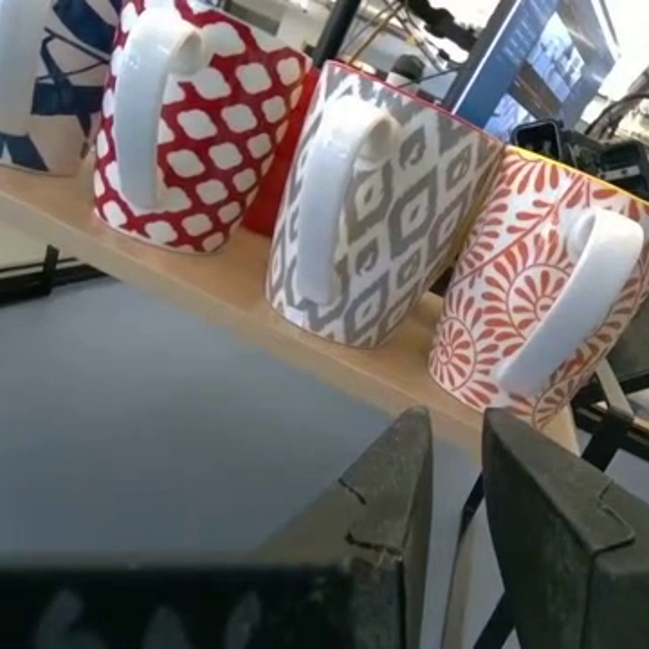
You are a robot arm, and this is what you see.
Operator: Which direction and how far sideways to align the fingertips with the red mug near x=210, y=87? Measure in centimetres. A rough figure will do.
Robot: Looks like 9 centimetres left.
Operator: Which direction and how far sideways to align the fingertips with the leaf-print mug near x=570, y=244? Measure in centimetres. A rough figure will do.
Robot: Looks like 5 centimetres right.
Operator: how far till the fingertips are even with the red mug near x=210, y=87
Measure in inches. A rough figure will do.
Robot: 7 inches from the fingertips.
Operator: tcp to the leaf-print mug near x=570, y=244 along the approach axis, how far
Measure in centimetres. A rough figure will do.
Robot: Close to 12 centimetres.
